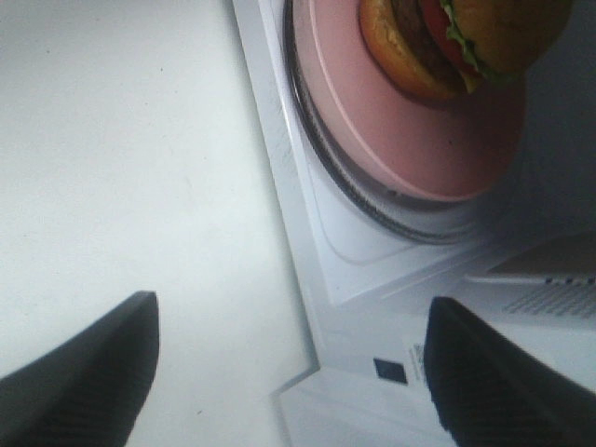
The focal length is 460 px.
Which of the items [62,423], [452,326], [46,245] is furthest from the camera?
[46,245]

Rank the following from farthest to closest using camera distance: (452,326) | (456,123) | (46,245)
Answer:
(456,123) > (46,245) > (452,326)

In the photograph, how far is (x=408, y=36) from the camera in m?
0.266

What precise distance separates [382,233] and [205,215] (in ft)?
0.361

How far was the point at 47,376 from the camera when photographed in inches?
2.92

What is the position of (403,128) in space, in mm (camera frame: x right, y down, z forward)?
(69, -50, 301)

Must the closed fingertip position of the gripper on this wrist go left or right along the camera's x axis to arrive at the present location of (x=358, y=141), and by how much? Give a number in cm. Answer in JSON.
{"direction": "right", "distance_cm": 3.0}

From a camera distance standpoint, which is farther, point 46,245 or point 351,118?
point 351,118

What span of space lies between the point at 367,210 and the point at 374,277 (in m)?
0.041

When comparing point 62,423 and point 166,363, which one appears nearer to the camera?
point 62,423

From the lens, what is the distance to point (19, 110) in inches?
8.99

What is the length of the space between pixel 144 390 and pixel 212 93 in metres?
0.214

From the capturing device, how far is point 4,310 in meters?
0.216

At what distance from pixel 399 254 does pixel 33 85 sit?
22.6 centimetres

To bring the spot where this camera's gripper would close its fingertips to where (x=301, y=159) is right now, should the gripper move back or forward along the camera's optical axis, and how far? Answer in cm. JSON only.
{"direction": "forward", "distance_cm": 14.4}

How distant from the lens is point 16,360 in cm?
21.7

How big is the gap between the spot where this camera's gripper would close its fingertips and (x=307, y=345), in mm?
195

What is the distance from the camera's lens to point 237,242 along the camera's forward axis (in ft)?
0.938

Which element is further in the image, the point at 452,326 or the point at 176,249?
the point at 176,249

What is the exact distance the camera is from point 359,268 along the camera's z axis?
0.278 m

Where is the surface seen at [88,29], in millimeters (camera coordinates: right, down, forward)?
(-112, -94, 250)

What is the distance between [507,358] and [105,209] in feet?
0.694

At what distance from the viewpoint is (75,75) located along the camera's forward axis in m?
0.245

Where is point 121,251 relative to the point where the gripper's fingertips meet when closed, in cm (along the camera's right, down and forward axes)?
(-9.3, -0.7, 12.7)

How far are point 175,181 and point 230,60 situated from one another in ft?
0.290

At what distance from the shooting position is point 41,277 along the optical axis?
0.226m

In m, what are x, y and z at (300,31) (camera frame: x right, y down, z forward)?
(0.001, -0.089, 0.237)
